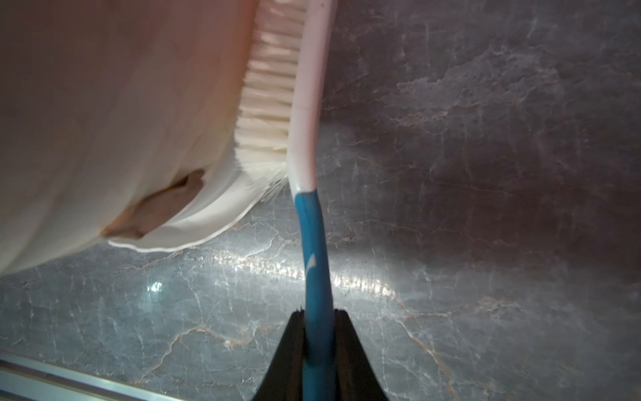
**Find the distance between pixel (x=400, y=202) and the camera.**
About 15.6 cm.

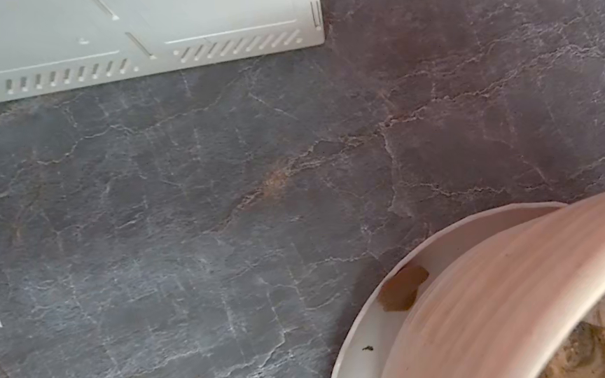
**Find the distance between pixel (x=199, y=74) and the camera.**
About 26.8 cm.

